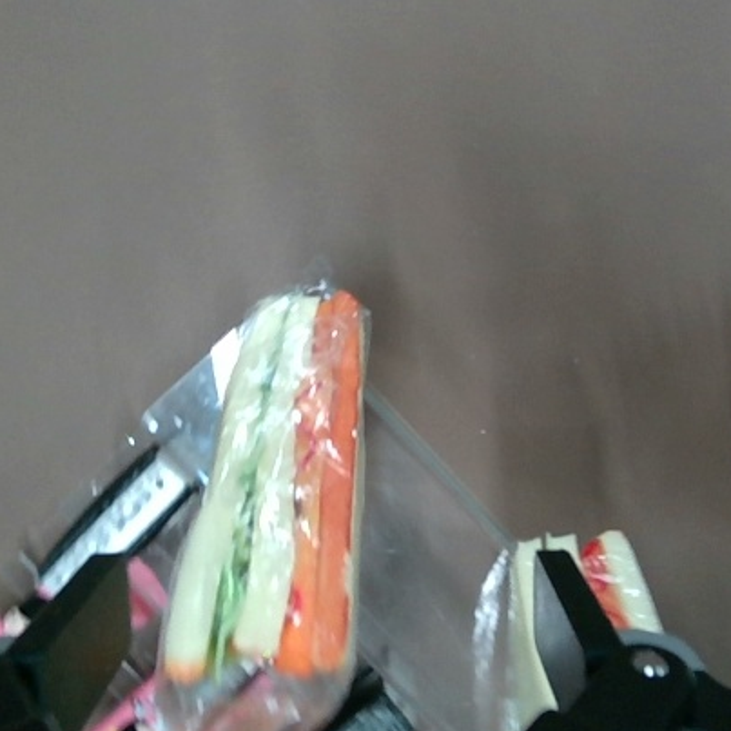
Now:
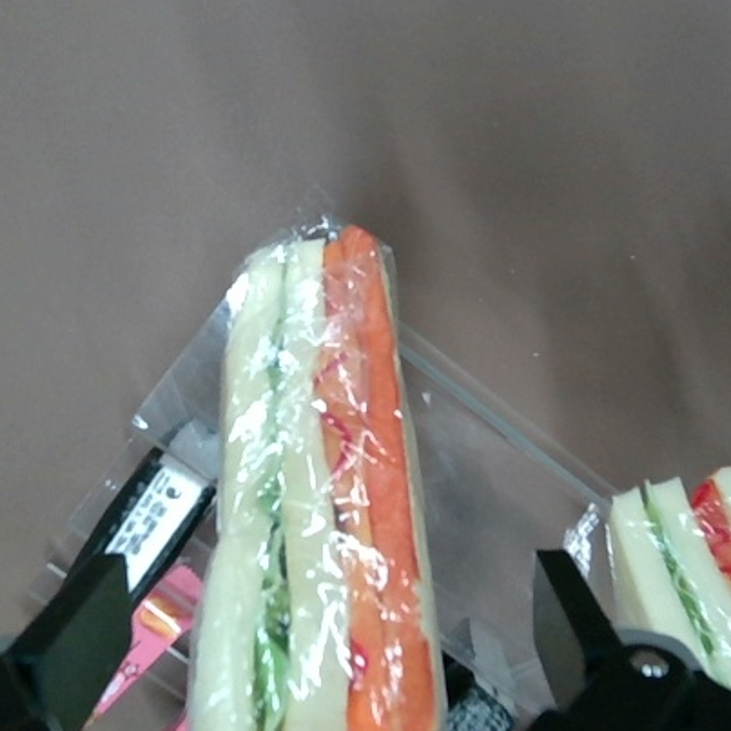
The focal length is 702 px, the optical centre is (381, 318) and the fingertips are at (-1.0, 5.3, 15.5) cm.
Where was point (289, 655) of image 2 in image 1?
[246, 584]
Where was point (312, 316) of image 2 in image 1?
[302, 352]
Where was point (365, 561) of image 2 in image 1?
[311, 531]
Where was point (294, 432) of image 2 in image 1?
[275, 431]
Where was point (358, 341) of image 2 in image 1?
[333, 375]
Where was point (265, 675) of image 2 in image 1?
[226, 595]
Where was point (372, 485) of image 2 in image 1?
[326, 479]
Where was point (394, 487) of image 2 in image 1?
[342, 483]
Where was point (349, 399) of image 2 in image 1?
[319, 415]
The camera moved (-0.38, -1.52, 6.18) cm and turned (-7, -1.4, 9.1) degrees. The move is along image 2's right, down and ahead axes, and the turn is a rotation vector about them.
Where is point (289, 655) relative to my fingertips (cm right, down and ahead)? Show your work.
In image 1: (246, 584)
Lens distortion: small
With the camera's turn undone = (246, 584) rotated by (7, 1.4, -9.1) degrees = (304, 505)
Parallax in y = 505 - 655 = -150 px
Pixels from centre = 505 - 318 = 187 px
Depth = (focal length * move down - pixels from centre * move ahead) / parallax = (702 * (-1.52) - 187 * 6.18) / (-150) = (-1067.04 - 1155.66) / (-150) = -2222.7 / (-150) = 14.8 cm
Right of the camera = (x - centre x) * depth / focal length = (289 - 381) * 14.8 / 702 = -1.9 cm
Down from the camera = (y - centre y) * depth / focal length = (655 - 318) * 14.8 / 702 = 7.1 cm
From the fingertips = (right, down, depth) - fingertips = (-1.9, 7.1, 14.8) - (-1.0, 5.3, 15.5) = (-0.9, 1.8, -0.7) cm
Between the fingers? maybe
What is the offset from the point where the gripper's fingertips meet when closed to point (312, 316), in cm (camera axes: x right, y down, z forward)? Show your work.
In image 1: (302, 352)
Lens distortion: small
With the camera's turn undone = (302, 352) rotated by (7, 1.4, -9.1) degrees = (319, 277)
Parallax in y = 277 - 316 = -39 px
Pixels from centre = 277 - 318 = -41 px
Depth = (focal length * move down - pixels from centre * move ahead) / parallax = (702 * (-1.52) - (-41) * 6.18) / (-39) = (-1067.04 - (-253.38)) / (-39) = -813.66 / (-39) = 20.9 cm
Right of the camera = (x - centre x) * depth / focal length = (312 - 381) * 20.9 / 702 = -2.1 cm
Down from the camera = (y - centre y) * depth / focal length = (316 - 318) * 20.9 / 702 = -0.1 cm
From the fingertips = (right, down, depth) - fingertips = (-2.1, -0.1, 20.9) - (-1.0, 5.3, 15.5) = (-1.1, -5.4, 5.4) cm
Between the fingers? no
